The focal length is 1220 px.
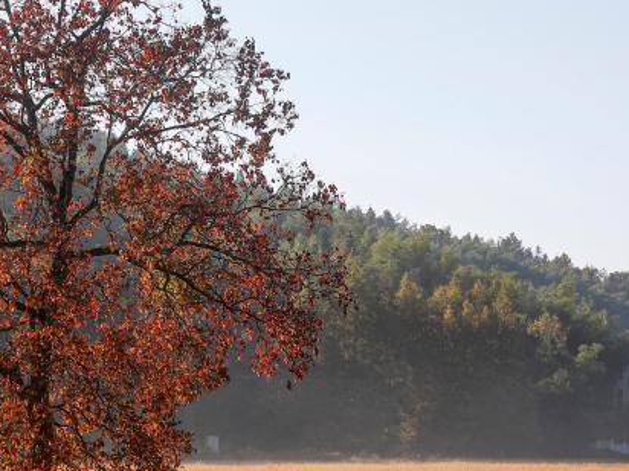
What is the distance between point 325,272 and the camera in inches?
714

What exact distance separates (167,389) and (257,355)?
1456mm

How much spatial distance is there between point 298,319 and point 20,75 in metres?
5.60

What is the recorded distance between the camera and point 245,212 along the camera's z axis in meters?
18.3

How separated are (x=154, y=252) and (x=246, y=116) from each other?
309cm

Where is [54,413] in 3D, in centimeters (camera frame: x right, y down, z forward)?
(-391, 268, 1792)

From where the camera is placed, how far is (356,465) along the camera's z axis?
68751 millimetres

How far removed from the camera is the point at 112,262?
19.6 meters

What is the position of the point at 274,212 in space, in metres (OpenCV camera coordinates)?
(-0.63, -0.35, 18.82)

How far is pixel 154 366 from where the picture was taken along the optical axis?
60.0 ft

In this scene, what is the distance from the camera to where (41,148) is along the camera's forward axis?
18.0 metres

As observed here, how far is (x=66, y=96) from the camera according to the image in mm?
18022

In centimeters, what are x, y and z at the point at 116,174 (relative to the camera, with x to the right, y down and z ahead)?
(-309, -96, 1891)

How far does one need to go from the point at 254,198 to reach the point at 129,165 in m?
2.21

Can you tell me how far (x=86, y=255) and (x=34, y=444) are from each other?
2858 mm

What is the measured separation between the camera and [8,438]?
16861 millimetres

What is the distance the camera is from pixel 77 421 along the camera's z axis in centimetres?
1681

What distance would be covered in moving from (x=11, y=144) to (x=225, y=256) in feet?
12.1
